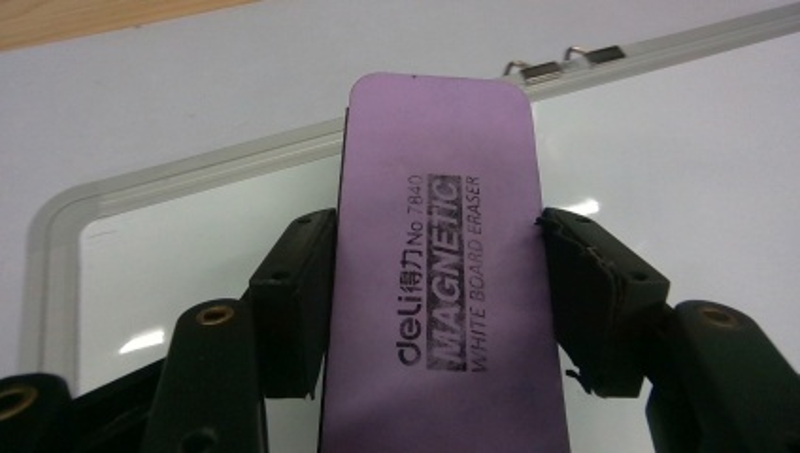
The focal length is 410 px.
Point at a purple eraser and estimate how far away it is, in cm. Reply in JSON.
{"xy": [442, 378], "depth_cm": 7.6}
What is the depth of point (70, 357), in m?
0.13
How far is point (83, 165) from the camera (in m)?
0.18
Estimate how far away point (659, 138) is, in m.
0.17
